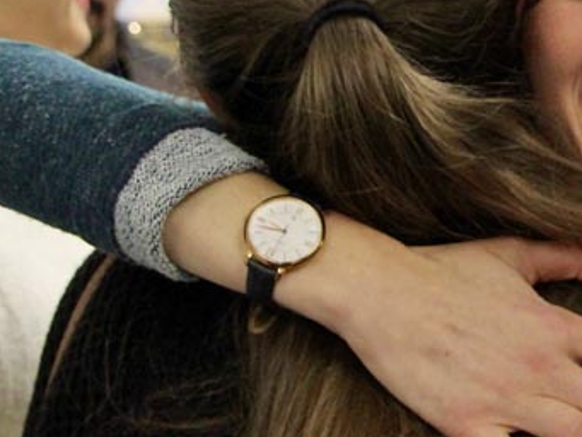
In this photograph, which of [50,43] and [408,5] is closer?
[408,5]

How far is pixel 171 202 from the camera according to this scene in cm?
92

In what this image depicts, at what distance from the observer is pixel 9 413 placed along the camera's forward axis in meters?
1.39

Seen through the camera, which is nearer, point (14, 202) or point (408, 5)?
point (408, 5)

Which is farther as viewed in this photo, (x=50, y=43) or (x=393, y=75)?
(x=50, y=43)

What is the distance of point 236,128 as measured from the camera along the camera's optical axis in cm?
96

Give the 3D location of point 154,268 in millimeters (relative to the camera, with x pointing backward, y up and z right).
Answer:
(-938, -32, -86)

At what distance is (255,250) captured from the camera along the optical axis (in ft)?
2.91

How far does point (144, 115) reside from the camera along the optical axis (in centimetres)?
97

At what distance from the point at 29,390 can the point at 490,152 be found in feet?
2.21

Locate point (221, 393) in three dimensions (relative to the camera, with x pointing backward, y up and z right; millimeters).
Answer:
(-895, -105, -42)

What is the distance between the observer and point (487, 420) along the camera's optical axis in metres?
0.84

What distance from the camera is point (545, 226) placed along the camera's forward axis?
2.87ft

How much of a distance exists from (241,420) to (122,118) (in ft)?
0.71

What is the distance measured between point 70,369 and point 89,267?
14 cm

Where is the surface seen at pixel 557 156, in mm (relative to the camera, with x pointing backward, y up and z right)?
(-899, 38, 164)

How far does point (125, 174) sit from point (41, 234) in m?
0.58

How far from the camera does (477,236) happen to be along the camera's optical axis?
908mm

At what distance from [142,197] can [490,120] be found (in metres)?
0.23

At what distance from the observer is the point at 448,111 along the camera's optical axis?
842 mm

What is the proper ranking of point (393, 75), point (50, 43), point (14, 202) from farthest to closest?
1. point (50, 43)
2. point (14, 202)
3. point (393, 75)

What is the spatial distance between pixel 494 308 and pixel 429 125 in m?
0.12

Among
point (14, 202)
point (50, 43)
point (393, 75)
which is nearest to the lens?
point (393, 75)
